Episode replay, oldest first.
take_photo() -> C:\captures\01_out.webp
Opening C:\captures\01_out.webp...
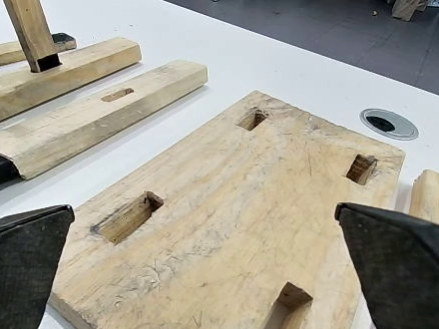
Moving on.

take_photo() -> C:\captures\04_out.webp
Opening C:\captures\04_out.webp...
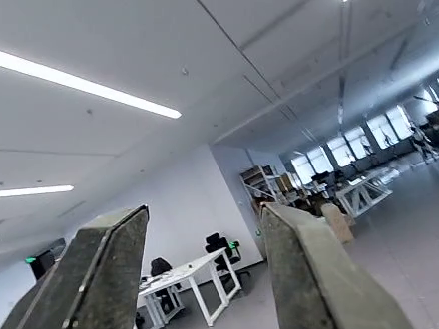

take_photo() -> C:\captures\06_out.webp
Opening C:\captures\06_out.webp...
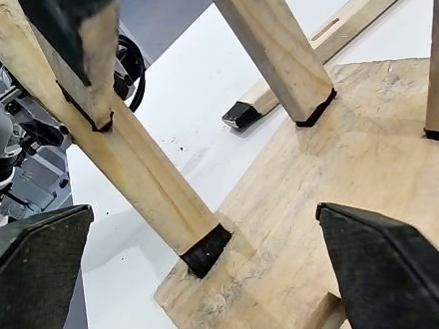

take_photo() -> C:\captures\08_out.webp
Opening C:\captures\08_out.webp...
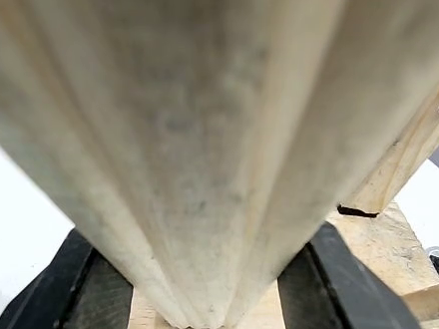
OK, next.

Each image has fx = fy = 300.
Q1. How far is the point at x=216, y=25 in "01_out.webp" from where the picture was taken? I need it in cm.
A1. 49.6 cm

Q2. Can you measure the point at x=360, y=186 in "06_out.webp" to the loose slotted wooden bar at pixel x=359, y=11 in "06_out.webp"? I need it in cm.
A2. 20.0 cm

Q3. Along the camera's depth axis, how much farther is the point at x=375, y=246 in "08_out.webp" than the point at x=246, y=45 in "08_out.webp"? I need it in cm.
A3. 14.5 cm

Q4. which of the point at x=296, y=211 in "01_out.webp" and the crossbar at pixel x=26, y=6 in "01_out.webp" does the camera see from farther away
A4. The crossbar at pixel x=26, y=6 in "01_out.webp"

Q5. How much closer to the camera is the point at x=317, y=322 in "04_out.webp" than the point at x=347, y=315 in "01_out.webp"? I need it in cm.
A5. 7.3 cm

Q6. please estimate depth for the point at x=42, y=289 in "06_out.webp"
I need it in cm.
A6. 6.8 cm

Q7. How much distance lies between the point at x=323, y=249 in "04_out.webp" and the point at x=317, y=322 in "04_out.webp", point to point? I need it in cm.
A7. 1.5 cm

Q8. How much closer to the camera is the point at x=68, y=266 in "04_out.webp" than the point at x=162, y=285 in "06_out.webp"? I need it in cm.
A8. 17.1 cm

